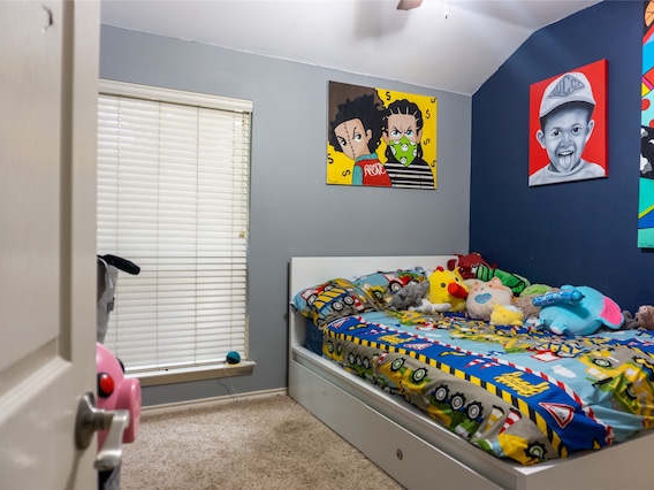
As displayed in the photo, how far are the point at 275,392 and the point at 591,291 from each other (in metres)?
2.03

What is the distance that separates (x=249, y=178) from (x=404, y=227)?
1.24 meters

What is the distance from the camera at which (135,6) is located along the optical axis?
2.48 meters

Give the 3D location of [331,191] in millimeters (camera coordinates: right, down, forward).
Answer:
(31, -381, 3149)

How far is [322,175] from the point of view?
312 centimetres

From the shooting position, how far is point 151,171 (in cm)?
270

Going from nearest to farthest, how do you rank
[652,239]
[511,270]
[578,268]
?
[652,239] → [578,268] → [511,270]

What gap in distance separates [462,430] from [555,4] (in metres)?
2.64

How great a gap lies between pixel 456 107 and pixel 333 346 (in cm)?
228

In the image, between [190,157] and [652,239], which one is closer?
[652,239]

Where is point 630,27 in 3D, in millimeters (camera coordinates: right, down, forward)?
(1707, -1227, 2429)

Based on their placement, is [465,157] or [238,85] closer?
[238,85]

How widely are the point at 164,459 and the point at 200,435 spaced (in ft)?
0.91

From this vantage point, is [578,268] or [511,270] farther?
[511,270]

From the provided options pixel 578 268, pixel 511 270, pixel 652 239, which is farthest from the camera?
pixel 511 270

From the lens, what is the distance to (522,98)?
3136 mm

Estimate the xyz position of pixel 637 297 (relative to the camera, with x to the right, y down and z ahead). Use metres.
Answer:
(1.73, 0.29, 2.41)

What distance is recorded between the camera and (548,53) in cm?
293

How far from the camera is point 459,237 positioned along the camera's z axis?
3639 mm

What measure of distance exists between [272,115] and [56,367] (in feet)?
8.75

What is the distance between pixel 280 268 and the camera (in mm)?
3018

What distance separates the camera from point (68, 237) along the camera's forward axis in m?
0.53

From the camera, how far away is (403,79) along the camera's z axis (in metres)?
3.32
